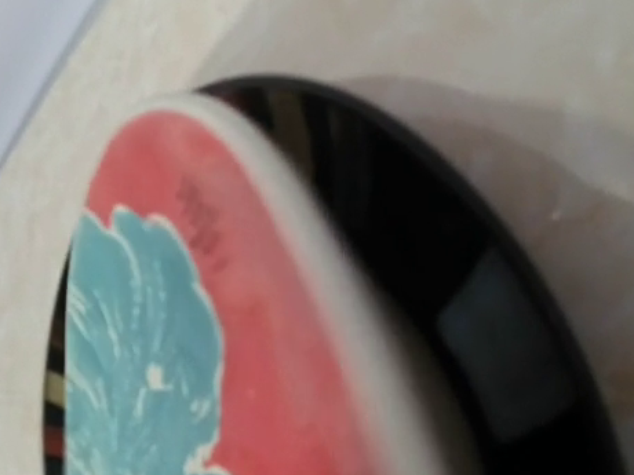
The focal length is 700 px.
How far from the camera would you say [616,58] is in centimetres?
12.0

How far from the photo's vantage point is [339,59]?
17.6 centimetres

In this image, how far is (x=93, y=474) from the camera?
8.59 inches

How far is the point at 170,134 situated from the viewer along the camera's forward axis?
5.81 inches

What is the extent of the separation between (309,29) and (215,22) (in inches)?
1.91

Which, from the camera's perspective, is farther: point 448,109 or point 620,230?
point 448,109

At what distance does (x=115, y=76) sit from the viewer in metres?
0.276

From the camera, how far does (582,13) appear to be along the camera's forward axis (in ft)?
0.412

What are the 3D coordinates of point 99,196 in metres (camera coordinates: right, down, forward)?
(-0.058, -0.011, 0.184)

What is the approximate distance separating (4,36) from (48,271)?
5.09 inches

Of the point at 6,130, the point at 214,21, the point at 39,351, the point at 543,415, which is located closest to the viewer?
the point at 543,415

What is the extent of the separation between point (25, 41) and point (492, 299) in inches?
12.87

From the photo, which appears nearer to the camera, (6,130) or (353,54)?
(353,54)

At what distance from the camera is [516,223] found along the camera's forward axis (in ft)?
0.443

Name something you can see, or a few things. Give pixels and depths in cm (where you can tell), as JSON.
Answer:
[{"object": "black plate", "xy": [545, 398], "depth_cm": 10.2}, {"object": "red plate", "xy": [270, 398]}]

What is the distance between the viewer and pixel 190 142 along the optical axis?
141 millimetres

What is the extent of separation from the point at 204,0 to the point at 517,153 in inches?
5.31

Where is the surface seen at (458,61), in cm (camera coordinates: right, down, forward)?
(3.0, -3.8, 14.8)
